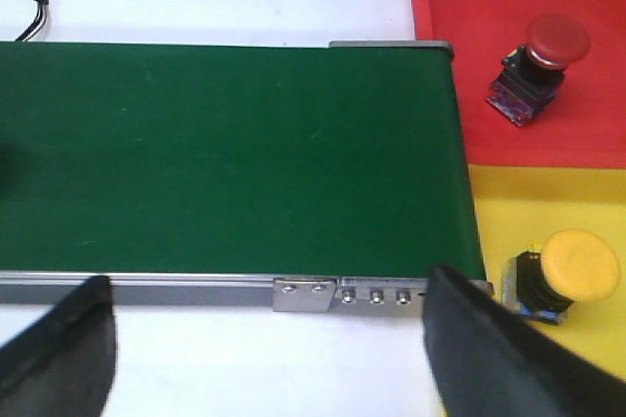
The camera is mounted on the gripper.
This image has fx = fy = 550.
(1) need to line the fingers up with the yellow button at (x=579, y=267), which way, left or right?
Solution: Right.
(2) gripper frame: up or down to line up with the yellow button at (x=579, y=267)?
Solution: Down.
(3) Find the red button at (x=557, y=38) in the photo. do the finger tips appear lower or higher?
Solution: Lower.
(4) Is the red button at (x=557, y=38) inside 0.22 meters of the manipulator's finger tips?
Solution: No.
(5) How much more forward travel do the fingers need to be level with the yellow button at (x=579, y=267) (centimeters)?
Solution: 14.3 centimeters.
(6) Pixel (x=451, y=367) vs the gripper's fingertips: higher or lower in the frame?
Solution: Lower.
